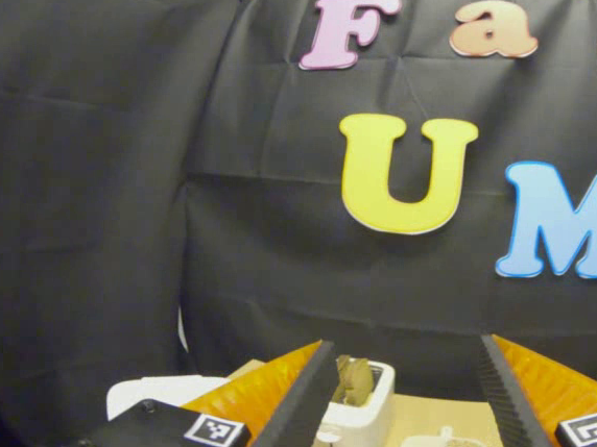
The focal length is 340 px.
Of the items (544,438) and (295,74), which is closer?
(544,438)

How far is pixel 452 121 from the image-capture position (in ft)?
2.385

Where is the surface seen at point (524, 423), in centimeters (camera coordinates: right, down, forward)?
(5.6, 6.8, 6.2)

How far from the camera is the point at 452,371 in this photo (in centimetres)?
74.5

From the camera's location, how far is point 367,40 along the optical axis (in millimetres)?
832

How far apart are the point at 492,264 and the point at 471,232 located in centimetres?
10.4

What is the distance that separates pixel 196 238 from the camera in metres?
1.058

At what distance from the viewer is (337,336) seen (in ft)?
2.881

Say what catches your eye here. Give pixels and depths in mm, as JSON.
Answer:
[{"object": "white toaster", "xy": [360, 424], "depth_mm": 443}]

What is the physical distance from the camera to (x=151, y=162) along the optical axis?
965 mm

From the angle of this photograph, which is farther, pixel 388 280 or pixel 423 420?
pixel 388 280

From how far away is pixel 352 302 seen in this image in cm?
85.5

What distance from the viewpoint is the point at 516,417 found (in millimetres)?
70

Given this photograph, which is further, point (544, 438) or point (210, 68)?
point (210, 68)

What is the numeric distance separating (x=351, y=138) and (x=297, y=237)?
13.10 inches

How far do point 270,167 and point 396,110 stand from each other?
39.2 cm

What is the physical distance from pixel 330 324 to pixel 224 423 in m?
0.848

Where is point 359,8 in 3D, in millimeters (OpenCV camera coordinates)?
(135, -779, 854)
